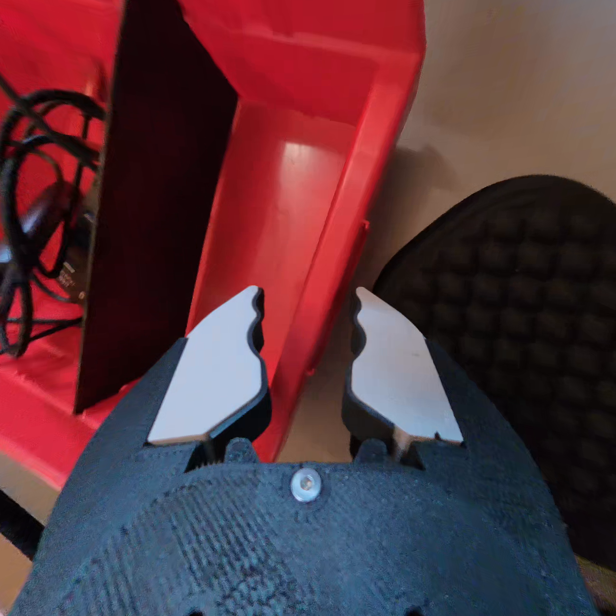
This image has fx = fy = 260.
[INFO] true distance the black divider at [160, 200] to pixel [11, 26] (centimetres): 16
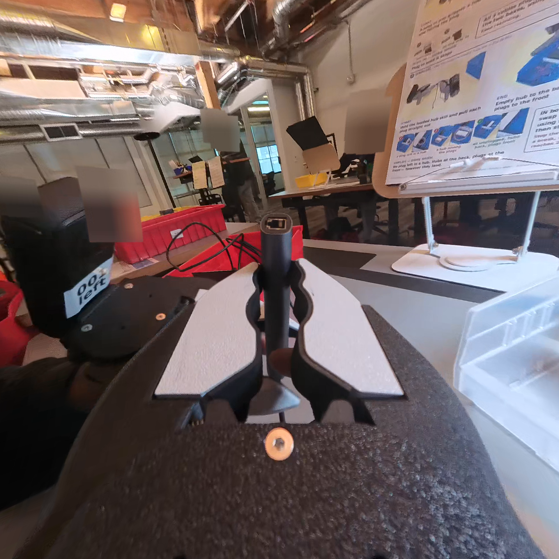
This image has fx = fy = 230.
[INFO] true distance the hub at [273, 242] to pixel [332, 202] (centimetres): 204
